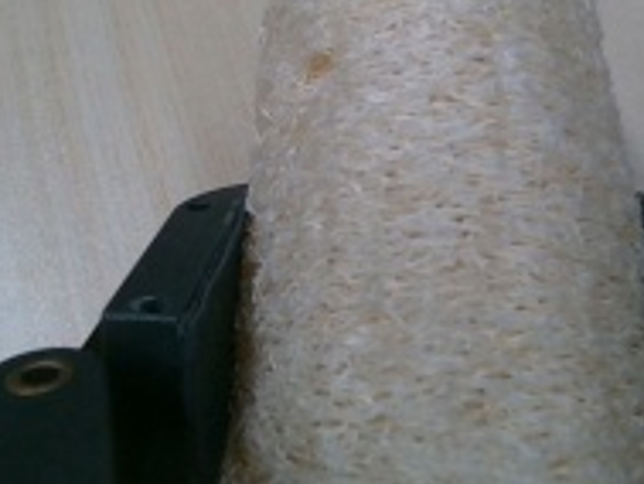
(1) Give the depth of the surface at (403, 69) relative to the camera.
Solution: 0.068 meters.
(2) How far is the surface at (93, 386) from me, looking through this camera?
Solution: 0.064 meters.
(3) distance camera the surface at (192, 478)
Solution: 0.070 meters.
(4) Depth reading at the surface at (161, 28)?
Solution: 0.151 meters.
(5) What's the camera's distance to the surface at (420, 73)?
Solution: 0.068 meters.
